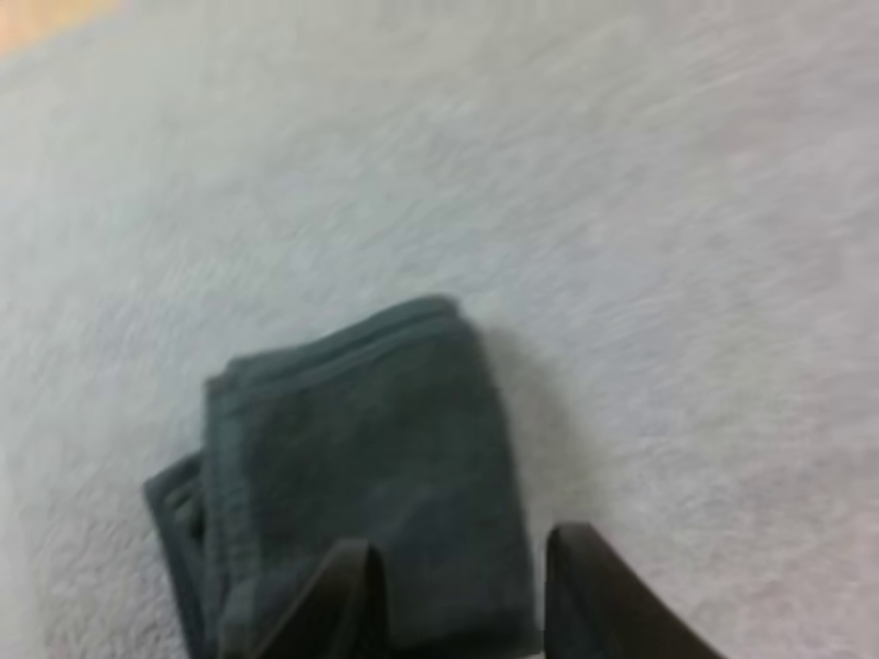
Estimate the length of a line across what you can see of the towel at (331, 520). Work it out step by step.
True size ≈ 16.4 cm
Opposite edges: (168, 563), (513, 474)
Size in pixels = sqrt((513 - 168)^2 + (563 - 474)^2) = 356 px
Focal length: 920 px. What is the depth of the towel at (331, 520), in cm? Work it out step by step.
Distance from the camera = focal length * true size / size in pixels = 920 * 16.4 / 356 = 42.4 cm
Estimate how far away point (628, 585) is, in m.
0.082
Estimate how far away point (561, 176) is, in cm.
43.1
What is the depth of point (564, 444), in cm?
40.0
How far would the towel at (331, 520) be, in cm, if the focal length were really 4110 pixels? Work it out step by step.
Distance from the camera = focal length * true size / size in pixels = 4110 * 16.4 / 356 = 189.3 cm
